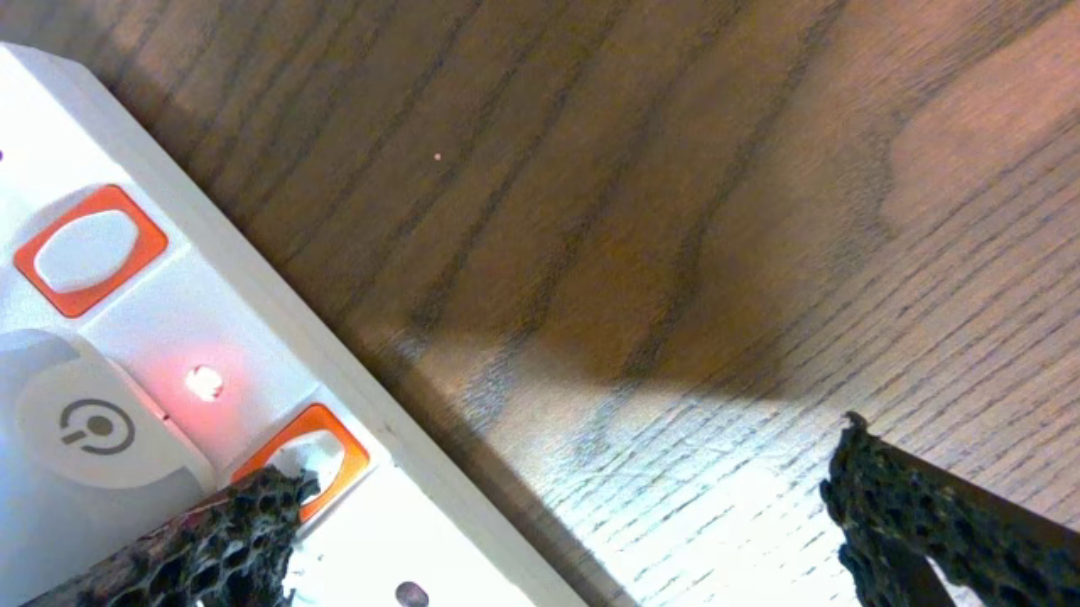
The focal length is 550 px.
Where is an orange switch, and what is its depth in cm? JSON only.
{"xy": [103, 241], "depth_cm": 9.7}
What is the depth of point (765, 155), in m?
0.104
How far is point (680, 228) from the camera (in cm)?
10.8
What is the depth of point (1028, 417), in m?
0.107
